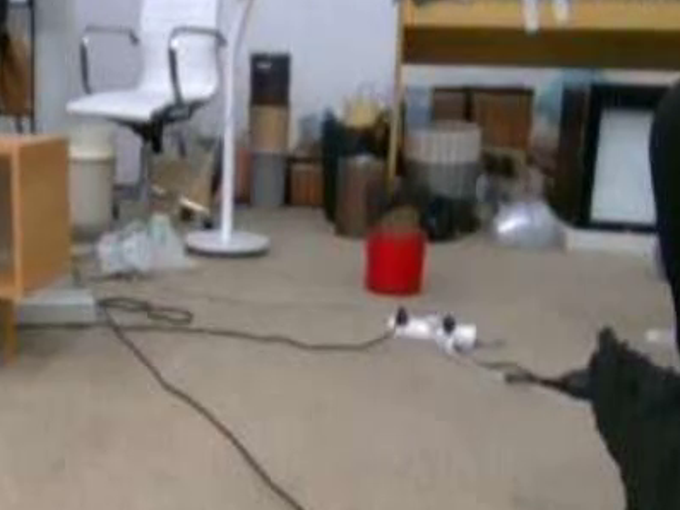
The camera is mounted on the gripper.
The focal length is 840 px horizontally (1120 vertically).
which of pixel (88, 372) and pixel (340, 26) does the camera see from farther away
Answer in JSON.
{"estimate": "pixel (340, 26)"}

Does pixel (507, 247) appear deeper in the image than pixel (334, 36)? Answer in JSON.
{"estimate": false}

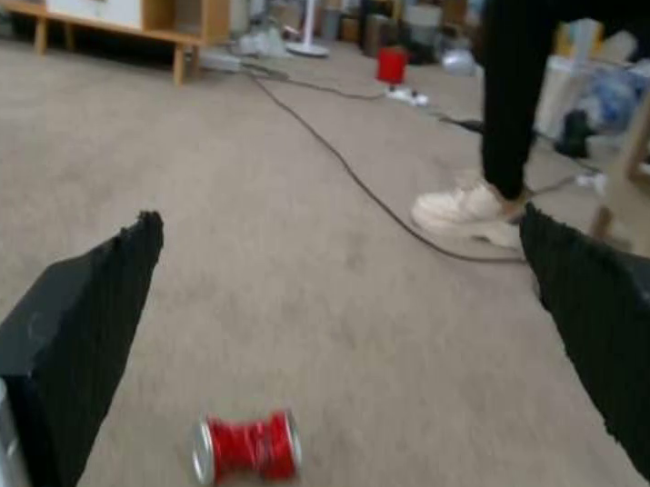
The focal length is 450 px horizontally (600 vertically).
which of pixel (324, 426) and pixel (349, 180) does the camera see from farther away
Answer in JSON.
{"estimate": "pixel (349, 180)"}

